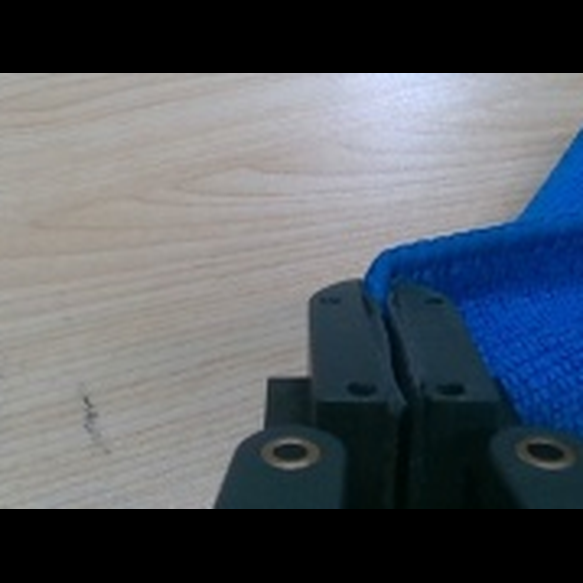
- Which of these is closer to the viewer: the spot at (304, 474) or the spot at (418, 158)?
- The spot at (304, 474), it seems.
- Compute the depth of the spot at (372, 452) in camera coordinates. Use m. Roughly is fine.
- It's 0.08 meters away.
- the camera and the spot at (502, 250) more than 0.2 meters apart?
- No.
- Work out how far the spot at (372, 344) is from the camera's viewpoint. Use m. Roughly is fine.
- The depth is 0.09 meters.
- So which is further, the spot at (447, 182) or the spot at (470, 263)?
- Looks like the spot at (447, 182).
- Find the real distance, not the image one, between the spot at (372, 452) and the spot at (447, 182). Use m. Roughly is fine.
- 0.15 meters or so.
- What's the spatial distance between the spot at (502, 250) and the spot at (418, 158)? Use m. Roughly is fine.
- roughly 0.09 meters
